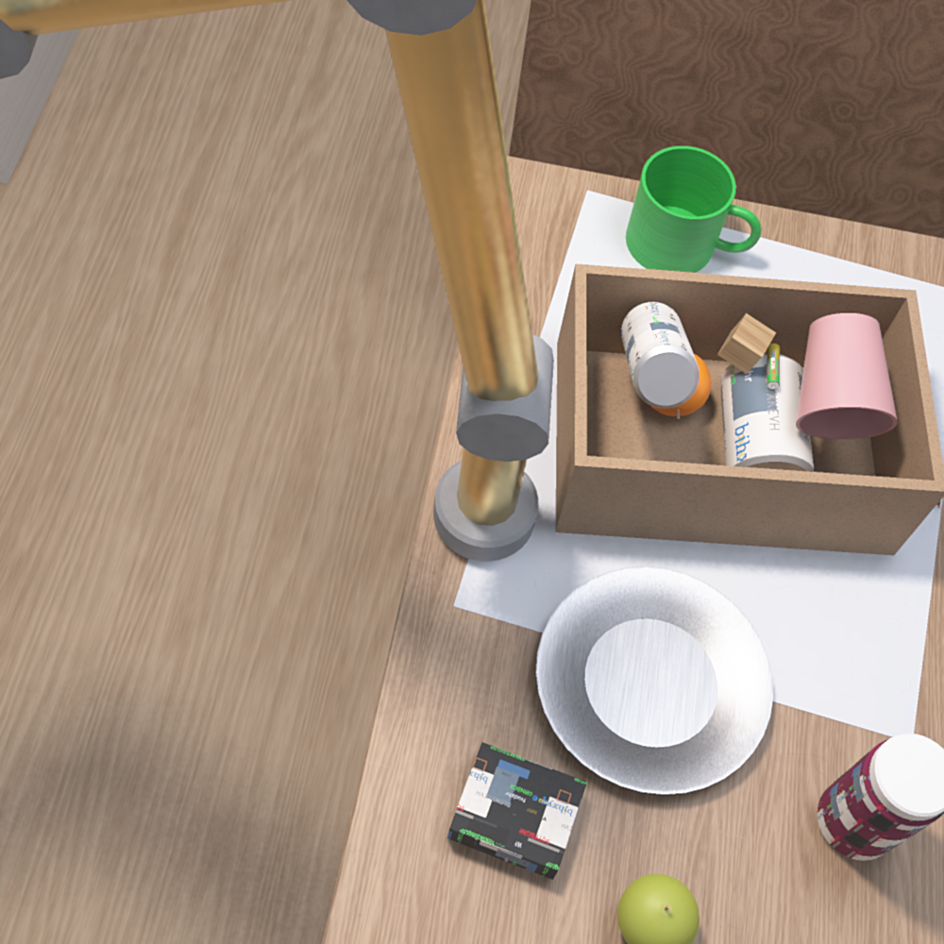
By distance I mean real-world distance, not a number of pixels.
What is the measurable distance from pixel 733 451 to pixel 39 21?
0.647 metres

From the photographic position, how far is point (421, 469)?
2.214 m

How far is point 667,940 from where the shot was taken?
3.061 ft

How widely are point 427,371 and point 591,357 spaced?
3.622 ft

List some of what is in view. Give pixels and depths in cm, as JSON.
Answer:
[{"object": "can", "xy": [659, 356], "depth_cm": 103.1}, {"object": "battery", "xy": [773, 366], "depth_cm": 113.0}]

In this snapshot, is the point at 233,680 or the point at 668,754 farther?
the point at 233,680

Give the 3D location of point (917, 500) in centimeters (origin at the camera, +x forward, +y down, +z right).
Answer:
(106.1, 2.3, 36.1)

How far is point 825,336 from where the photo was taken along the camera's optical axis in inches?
43.08

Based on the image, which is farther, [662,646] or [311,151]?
[311,151]

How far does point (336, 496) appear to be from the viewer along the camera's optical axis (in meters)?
2.178

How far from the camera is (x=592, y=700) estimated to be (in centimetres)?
106.1

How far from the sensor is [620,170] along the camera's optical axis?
1766 millimetres

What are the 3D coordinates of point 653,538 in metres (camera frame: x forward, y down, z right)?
(1.140, 0.058, 0.158)

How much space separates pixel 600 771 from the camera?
40.09 inches

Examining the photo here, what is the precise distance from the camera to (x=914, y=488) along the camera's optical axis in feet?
3.429

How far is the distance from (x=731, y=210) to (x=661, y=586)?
1.230 ft

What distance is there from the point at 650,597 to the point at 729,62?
0.779 m

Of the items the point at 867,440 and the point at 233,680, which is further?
the point at 233,680
